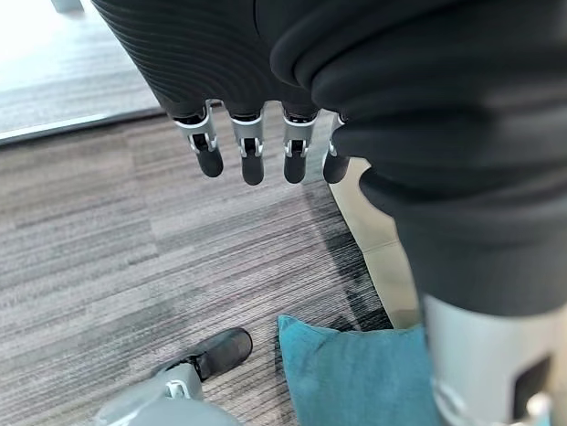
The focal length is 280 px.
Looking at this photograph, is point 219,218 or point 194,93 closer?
point 194,93

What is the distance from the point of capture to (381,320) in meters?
0.59

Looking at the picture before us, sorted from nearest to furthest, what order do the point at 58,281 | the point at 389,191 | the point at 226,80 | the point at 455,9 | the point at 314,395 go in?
the point at 455,9, the point at 389,191, the point at 226,80, the point at 314,395, the point at 58,281

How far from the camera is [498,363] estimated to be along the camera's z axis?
61 millimetres

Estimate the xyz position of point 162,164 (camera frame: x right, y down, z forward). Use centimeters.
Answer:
(-26.5, -10.7, 64.1)

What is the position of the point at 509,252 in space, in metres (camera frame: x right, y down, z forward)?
(0.042, 0.007, 0.053)

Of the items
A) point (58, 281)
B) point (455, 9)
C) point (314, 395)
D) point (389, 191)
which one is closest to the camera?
point (455, 9)

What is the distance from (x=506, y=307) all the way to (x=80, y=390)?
24.92 inches

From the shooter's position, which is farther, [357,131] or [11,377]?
[11,377]

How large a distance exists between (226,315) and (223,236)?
16.1 centimetres

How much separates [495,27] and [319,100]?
3.9cm

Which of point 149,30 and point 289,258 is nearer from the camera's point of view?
point 149,30

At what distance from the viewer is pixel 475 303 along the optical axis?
0.195 ft

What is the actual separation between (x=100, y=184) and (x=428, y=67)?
0.69 metres

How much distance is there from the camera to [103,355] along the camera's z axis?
1.628ft

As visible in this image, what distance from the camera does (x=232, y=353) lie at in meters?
0.51

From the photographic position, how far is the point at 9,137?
1.934 feet

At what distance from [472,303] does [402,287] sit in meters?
0.61

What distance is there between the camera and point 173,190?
623 millimetres

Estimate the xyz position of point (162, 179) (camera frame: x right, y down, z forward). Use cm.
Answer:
(-26.2, -7.1, 62.7)

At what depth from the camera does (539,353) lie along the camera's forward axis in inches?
2.28

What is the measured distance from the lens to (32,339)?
0.49 metres

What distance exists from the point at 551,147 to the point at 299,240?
58.8 centimetres
